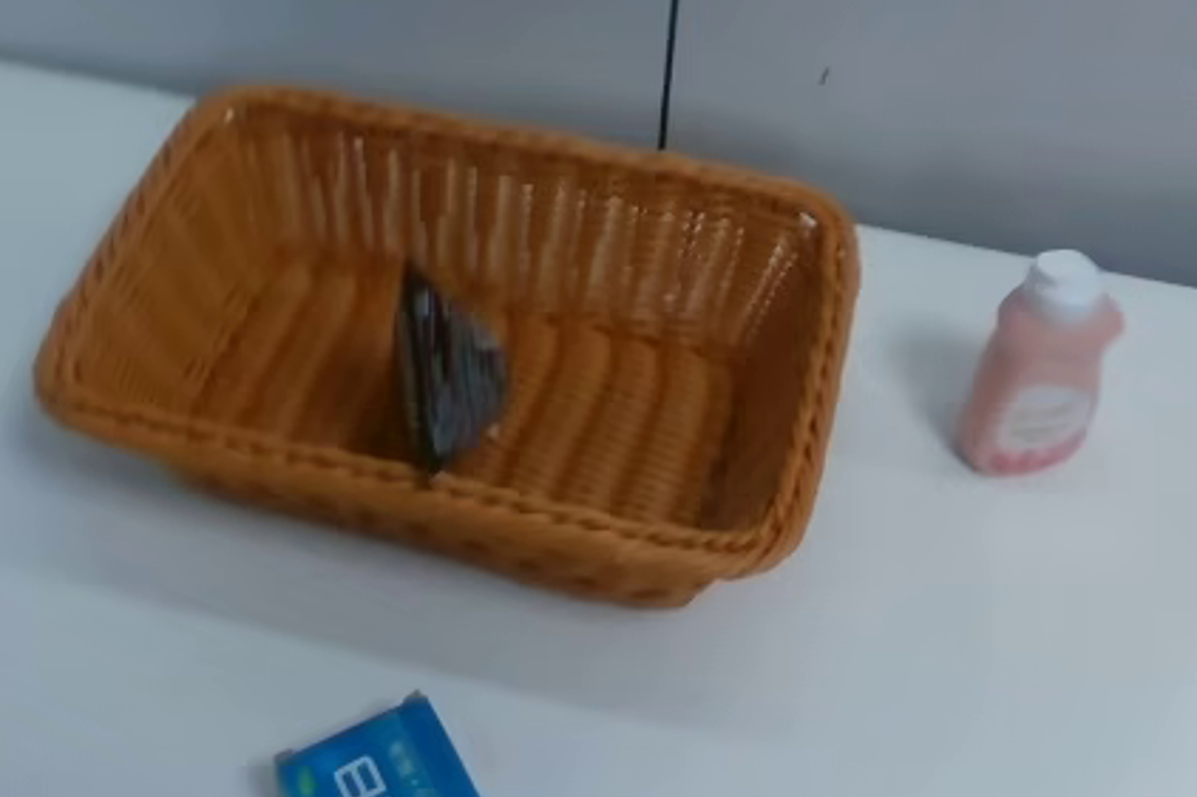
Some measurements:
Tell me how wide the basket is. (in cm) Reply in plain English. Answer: Maybe 17.7 cm.
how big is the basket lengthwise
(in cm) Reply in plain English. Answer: I make the basket about 29.5 cm.
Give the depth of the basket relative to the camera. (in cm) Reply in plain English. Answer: Approximately 60.6 cm.
